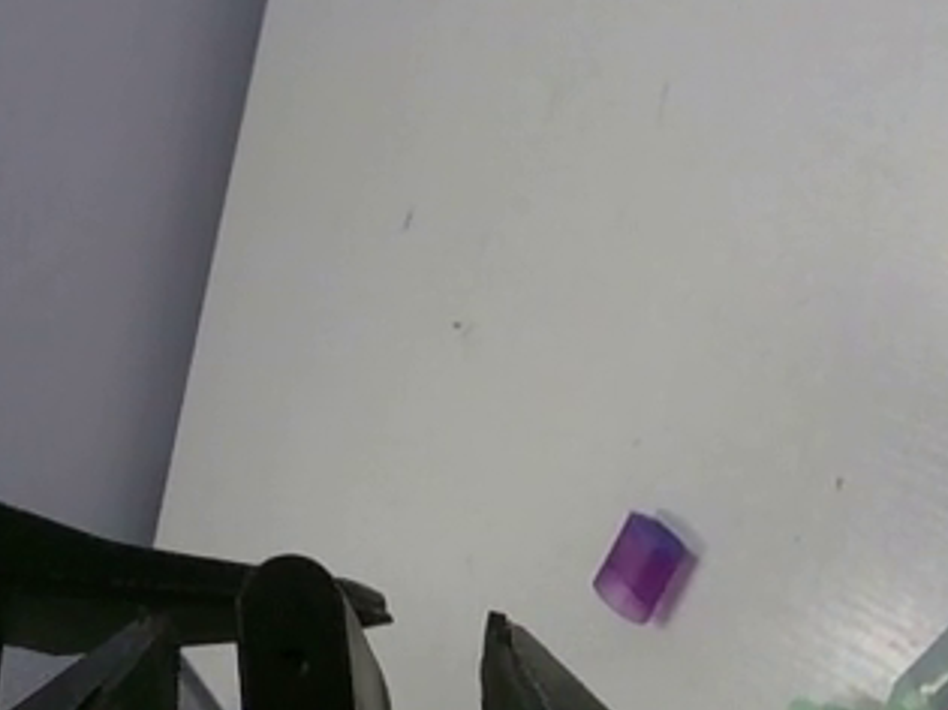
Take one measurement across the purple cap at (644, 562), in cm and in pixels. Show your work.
Actual span ~ 3.4 cm
Edges: (617, 612), (664, 528)
Span in pixels = sqrt((664 - 617)**2 + (612 - 528)**2) = 96 px
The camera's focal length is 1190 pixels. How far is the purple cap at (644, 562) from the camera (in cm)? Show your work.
Depth = focal length * actual span / span in pixels = 1190 * 3.4 / 96 = 42.1 cm
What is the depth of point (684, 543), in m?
0.407
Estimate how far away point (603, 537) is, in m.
0.442
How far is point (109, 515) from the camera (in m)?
0.845
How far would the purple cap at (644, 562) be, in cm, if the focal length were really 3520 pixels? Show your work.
Depth = focal length * actual span / span in pixels = 3520 * 3.4 / 96 = 124.7 cm
